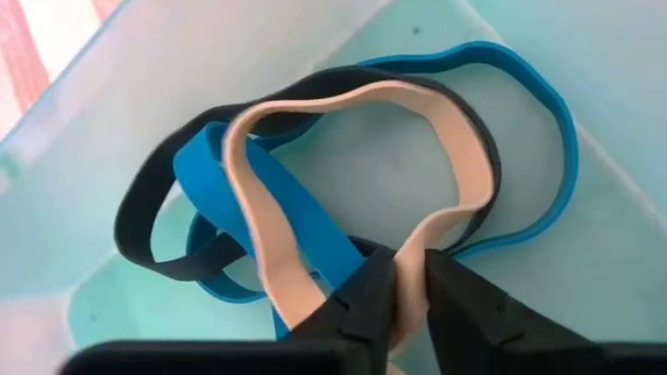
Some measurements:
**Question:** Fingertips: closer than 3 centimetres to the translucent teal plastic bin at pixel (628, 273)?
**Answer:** no

